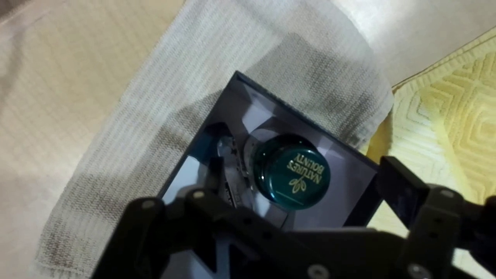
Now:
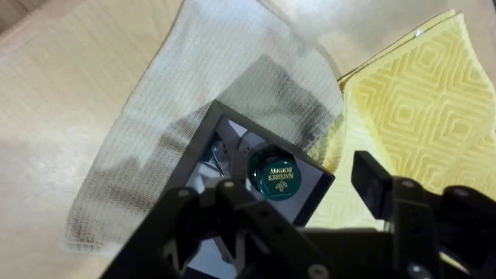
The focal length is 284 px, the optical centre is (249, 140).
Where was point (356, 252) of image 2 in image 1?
on the gripper
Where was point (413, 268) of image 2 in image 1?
on the gripper
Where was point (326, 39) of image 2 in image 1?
[386, 31]
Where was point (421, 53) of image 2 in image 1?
out of view
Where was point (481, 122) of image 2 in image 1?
out of view
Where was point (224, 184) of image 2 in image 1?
on the gripper
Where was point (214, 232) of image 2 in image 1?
on the gripper
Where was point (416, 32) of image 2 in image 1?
out of view
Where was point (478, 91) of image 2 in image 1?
out of view
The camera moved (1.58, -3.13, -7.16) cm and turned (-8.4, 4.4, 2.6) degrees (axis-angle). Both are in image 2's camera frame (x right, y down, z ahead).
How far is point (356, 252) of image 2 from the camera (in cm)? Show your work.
Match in image 1: it moves with the camera, so can't triangulate
Estimated depth: about 8.7 cm
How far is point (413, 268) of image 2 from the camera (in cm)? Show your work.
Match in image 1: it moves with the camera, so can't triangulate
Estimated depth: about 7.1 cm
